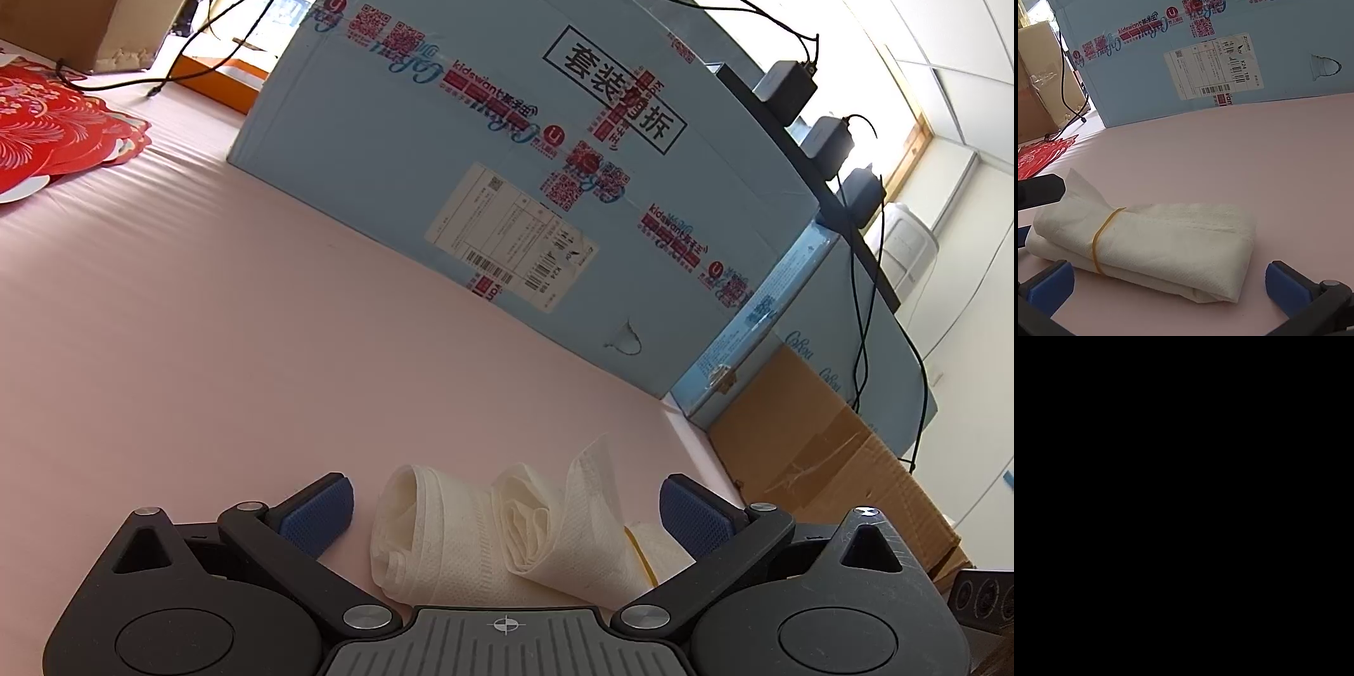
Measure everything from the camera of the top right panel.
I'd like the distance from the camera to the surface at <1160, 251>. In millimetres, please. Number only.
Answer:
146
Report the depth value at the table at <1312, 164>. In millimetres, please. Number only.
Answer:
229
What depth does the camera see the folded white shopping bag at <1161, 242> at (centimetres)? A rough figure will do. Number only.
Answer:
15
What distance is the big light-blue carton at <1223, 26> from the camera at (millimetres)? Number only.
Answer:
353
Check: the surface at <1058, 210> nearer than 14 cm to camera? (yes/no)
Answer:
no
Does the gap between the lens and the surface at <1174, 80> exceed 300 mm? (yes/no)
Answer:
yes
